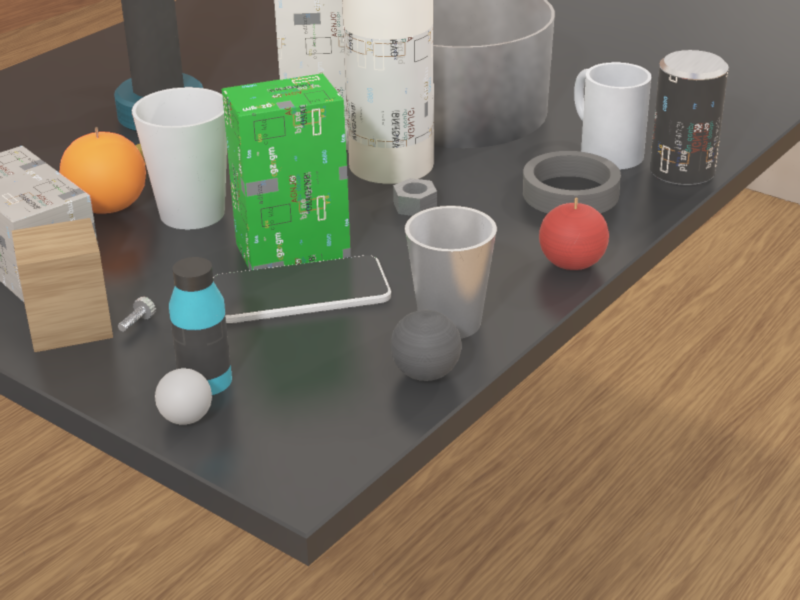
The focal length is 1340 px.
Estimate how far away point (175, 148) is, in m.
1.231
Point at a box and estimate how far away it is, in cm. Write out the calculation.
Pixel: (288, 171)
Edge pixels: (281, 79), (298, 263)
Apparent size = sqrt((298 - 281)^2 + (263 - 79)^2) = 185 px
Actual size ≈ 16.7 cm
Depth = focal length * actual size / apparent size = 1340 * 16.7 / 185 = 121.0 cm
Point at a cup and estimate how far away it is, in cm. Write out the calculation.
Pixel: (185, 154)
Edge pixels: (175, 88), (189, 228)
Apparent size = sqrt((189 - 175)^2 + (228 - 88)^2) = 141 px
Actual size ≈ 13.6 cm
Depth = focal length * actual size / apparent size = 1340 * 13.6 / 141 = 129.2 cm
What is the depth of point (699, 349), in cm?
259.3
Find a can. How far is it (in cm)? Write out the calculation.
Pixel: (688, 117)
Edge pixels: (681, 185), (695, 50)
Apparent size = sqrt((695 - 681)^2 + (185 - 50)^2) = 136 px
Actual size ≈ 13.2 cm
Depth = focal length * actual size / apparent size = 1340 * 13.2 / 136 = 130.1 cm
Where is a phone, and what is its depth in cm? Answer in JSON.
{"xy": [302, 288], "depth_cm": 118.1}
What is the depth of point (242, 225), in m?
1.213
